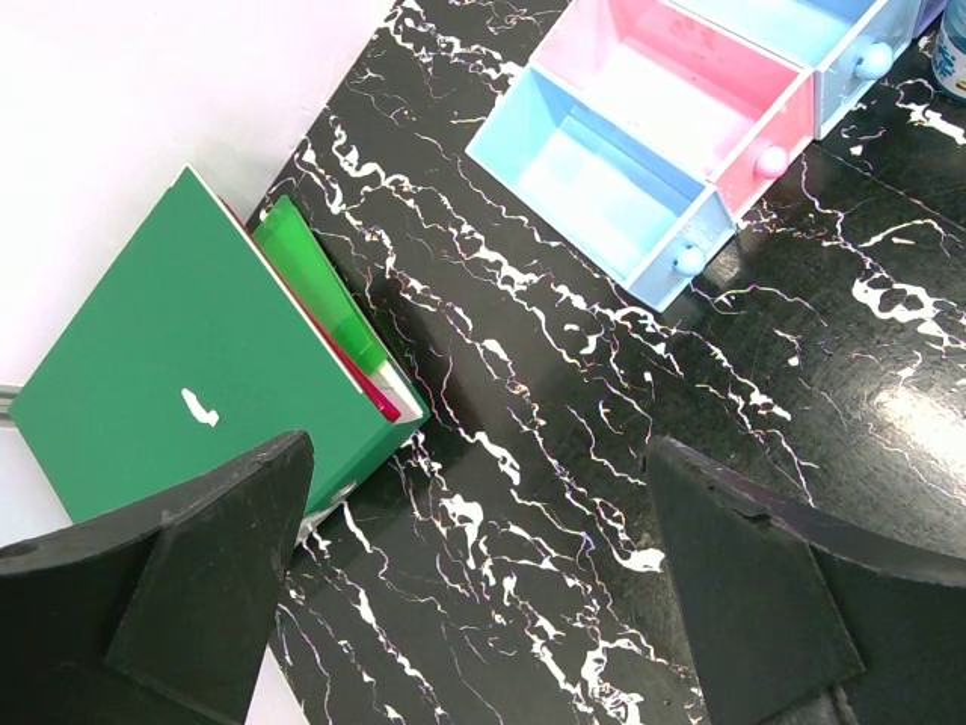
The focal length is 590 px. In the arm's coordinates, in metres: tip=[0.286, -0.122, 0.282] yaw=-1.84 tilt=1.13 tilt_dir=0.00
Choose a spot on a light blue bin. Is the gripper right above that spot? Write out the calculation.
Light blue bin: pixel (639, 215)
Where the gripper would land: (684, 469)
Gap right in the image ≈ -0.021 m
Gap up in the image ≈ 0.179 m
Image right, in the arm's axes = (cos(yaw), sin(yaw)) = (cos(-1.84), sin(-1.84)) = (-0.266, -0.964)
Image up, in the arm's axes = (-sin(yaw), cos(yaw)) = (0.964, -0.266)
Move = gap right × image right + gap up × image up = -0.021 × (-0.266, -0.964) + 0.179 × (0.964, -0.266) = (0.178, -0.027) m
Target = tip + move = (0.286, -0.122) + (0.178, -0.027) = (0.464, -0.149) m
Length of the move = √(0.178² + (-0.027)²) = 0.180 m
Lined up (within 0.02 m)? 0.180 ≥ 0.02, so no
